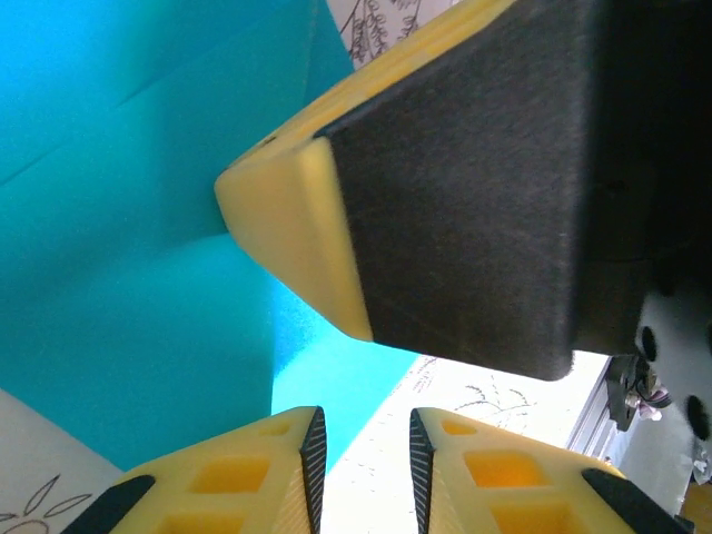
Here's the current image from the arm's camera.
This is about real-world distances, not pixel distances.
Straight-line distance, pixel (340, 336) to pixel (478, 292)? 6.4 cm
How much extra depth does pixel (340, 336) have over pixel (125, 397)? 3.8 cm
Compute the depth of pixel (639, 266) in camera coordinates. 6.4 cm
Now find how far pixel (198, 318) is from pixel (125, 397). 2.0 cm
What distance separates pixel (523, 356) from the camera? 6.8 cm
Please tell me whether pixel (198, 318) or pixel (478, 292) is farther from the camera. pixel (198, 318)
Estimate depth: pixel (140, 207). 8.0 cm
